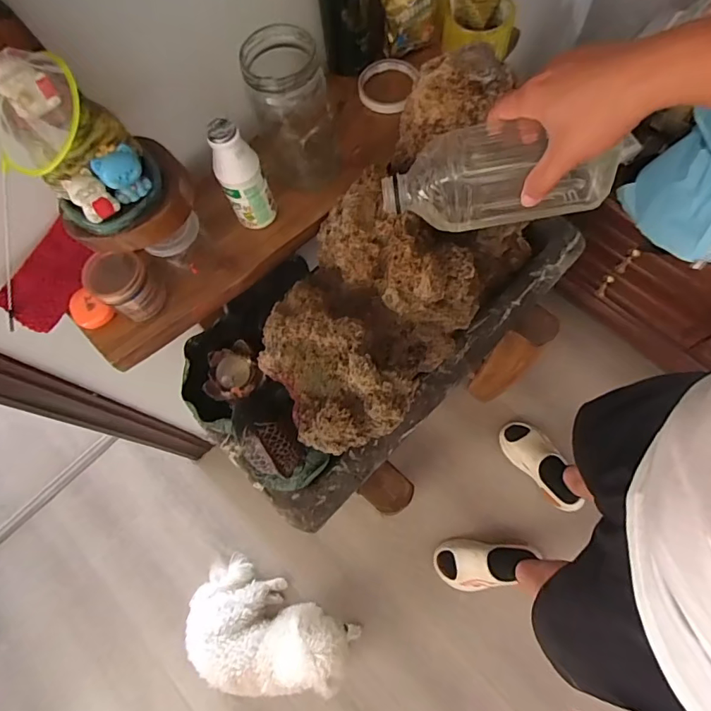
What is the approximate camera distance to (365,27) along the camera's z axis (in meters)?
0.60

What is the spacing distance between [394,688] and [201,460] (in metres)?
0.78

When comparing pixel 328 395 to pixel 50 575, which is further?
pixel 50 575

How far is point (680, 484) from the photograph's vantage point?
307mm

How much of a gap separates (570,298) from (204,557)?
1.24 m

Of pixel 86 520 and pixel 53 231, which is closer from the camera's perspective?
pixel 53 231

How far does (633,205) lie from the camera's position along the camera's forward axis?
2.978 ft

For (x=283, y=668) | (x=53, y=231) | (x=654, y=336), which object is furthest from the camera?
(x=654, y=336)

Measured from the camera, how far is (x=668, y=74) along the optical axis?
1.015 feet

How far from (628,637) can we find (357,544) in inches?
34.13

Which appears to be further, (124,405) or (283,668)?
(283,668)

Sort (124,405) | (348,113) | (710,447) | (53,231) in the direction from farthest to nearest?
(124,405) → (348,113) → (53,231) → (710,447)

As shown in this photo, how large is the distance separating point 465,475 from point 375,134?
3.189 feet

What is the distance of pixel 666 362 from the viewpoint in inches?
47.92

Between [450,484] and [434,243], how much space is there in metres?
0.91

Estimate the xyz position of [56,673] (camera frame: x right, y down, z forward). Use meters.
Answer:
(-0.773, 0.822, 1.177)

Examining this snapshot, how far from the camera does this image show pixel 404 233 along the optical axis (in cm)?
52.4

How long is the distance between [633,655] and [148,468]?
49.69 inches

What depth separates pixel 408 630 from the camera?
3.846 ft

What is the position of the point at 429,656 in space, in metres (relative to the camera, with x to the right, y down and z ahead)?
(0.189, 0.763, 1.155)

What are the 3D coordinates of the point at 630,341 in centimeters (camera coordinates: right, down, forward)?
(75.3, -3.8, 124.3)

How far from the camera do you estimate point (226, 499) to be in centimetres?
128.4

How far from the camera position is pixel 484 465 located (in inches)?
51.97
